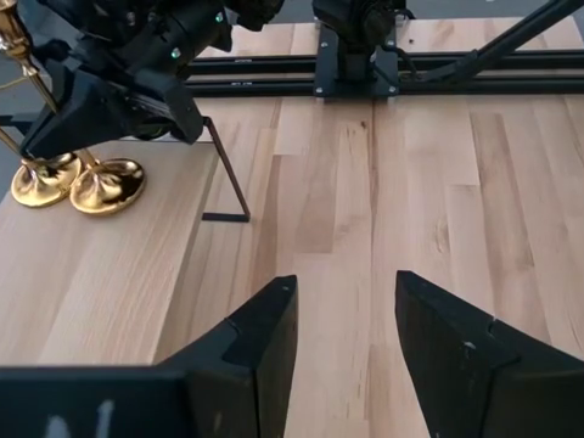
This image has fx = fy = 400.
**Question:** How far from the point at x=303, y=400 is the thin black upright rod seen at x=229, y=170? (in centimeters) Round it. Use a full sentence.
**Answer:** Measured point to point, the thin black upright rod seen at x=229, y=170 and the point at x=303, y=400 are 25cm apart.

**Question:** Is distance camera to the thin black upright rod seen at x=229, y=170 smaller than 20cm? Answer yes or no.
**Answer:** no

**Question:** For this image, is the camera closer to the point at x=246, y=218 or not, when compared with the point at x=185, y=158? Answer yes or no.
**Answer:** no

